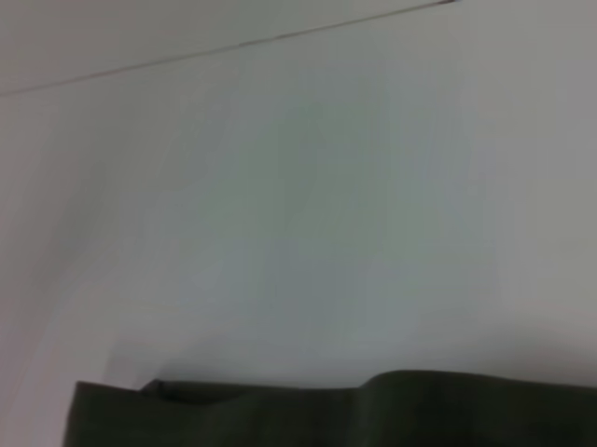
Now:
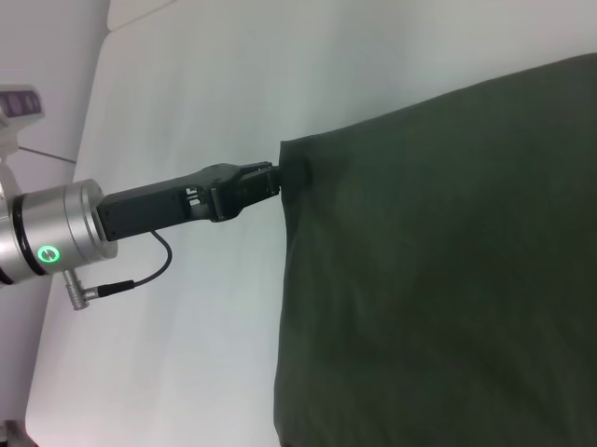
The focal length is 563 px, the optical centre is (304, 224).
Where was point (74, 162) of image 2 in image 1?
out of view
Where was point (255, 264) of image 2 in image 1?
out of view
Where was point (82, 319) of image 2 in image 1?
out of view
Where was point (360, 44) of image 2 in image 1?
[175, 202]
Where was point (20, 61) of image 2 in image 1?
out of view
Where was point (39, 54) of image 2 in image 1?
out of view
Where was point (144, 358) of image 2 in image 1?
out of view
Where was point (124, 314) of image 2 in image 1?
out of view
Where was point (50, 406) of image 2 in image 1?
out of view
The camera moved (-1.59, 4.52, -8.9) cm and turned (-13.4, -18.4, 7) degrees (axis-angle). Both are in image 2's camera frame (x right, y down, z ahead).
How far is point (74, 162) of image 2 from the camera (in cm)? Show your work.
Match in image 1: out of view, so can't triangulate
Depth ≈ 89.8 cm
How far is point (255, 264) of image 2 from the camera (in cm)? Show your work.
Match in image 1: out of view, so can't triangulate
Depth ≈ 49.1 cm
